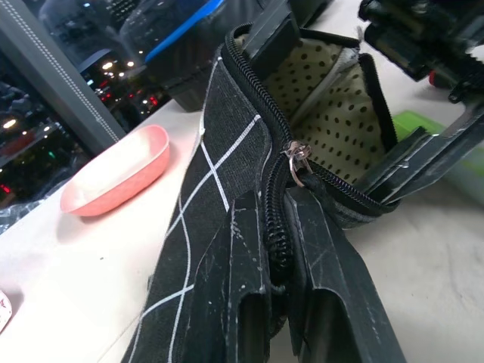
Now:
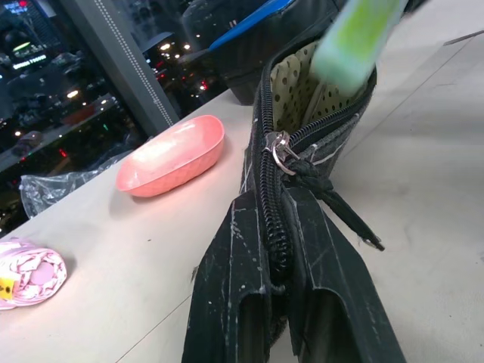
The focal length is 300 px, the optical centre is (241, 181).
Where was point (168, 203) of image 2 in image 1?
[118, 218]
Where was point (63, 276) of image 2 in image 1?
[8, 313]
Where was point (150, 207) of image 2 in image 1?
[100, 225]
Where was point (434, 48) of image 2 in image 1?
hidden
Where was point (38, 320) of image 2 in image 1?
out of view
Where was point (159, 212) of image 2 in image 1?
[109, 228]
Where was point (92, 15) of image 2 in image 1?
[17, 36]
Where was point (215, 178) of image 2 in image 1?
[164, 186]
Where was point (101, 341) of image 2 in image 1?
out of view
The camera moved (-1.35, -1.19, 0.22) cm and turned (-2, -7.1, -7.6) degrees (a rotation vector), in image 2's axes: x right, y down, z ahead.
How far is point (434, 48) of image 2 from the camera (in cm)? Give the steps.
Match in image 1: hidden, so can't triangulate
Depth ≈ 37.2 cm
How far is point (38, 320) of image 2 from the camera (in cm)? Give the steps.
Match in image 1: out of view, so can't triangulate
Depth ≈ 25.7 cm
